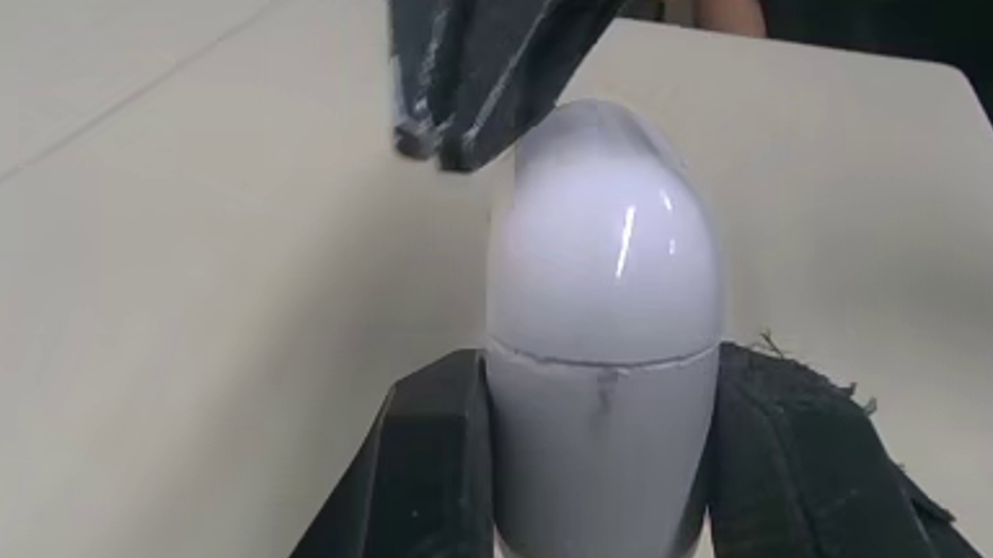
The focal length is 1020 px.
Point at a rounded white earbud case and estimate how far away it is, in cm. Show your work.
Location: (603, 264)
Edge pixels: (487, 357), (717, 357)
Apparent size = 717 - 487 = 230 px
Actual size ~ 1.8 cm
Distance = focal length * actual size / apparent size = 1020 * 1.8 / 230 = 8.0 cm
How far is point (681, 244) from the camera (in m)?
0.08
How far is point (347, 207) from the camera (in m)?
0.37
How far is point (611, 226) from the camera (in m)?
0.08
